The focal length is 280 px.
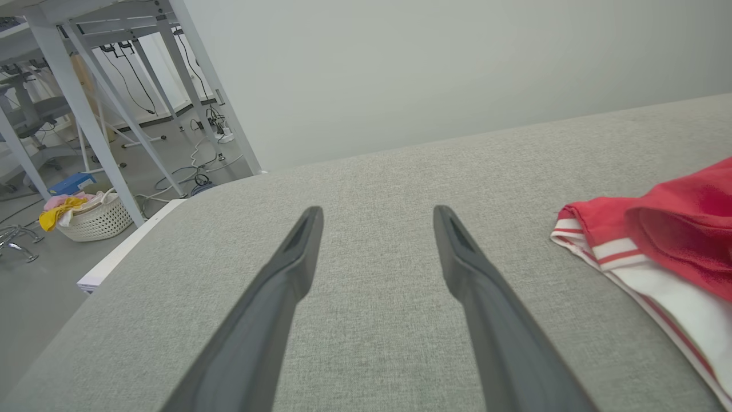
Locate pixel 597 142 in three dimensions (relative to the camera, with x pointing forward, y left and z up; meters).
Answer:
(0.313, -0.267, 0.062)

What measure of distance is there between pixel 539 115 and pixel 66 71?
49.31 inches

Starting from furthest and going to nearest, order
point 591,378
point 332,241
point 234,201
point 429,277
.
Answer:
point 234,201
point 332,241
point 429,277
point 591,378

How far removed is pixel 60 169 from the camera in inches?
80.83

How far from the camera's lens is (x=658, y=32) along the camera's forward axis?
50.7 cm

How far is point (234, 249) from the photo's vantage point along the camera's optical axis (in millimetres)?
290

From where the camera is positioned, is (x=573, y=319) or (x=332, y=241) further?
(x=332, y=241)

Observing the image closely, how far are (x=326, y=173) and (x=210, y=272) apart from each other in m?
0.190

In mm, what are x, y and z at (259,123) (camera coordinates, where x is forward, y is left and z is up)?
(655, 249, 170)

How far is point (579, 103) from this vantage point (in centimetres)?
59.5

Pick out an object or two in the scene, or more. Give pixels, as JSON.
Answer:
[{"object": "garment", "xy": [675, 228]}]

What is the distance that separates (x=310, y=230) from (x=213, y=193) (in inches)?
16.15

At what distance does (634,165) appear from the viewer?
0.860ft

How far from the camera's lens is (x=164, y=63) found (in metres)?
2.421

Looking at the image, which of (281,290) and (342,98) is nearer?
(281,290)

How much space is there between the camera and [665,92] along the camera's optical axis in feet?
1.876

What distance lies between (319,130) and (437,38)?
1.031 feet

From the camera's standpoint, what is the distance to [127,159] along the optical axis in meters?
2.019
